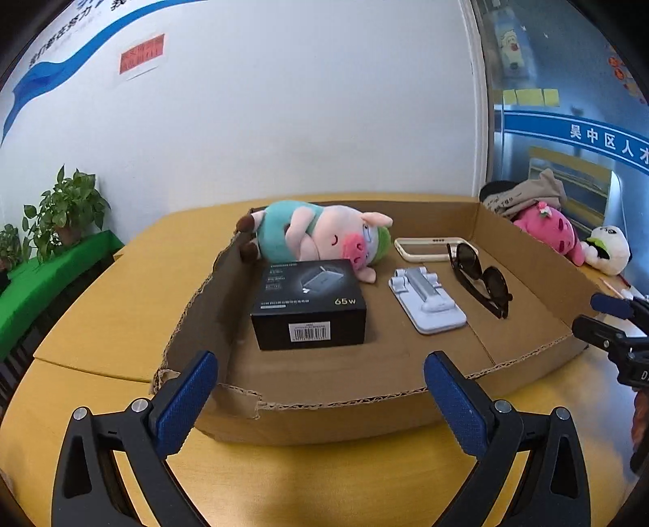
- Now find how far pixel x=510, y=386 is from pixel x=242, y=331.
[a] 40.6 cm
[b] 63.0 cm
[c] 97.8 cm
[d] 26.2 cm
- d
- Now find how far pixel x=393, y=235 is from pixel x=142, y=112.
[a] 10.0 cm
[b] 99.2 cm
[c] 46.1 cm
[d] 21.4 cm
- b
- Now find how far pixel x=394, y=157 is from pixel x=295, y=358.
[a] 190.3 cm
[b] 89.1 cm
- b
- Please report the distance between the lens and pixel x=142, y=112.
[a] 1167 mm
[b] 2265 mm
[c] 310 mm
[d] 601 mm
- d
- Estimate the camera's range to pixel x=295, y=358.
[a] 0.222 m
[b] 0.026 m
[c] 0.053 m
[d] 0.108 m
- a
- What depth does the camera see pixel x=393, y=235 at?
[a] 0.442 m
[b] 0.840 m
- a
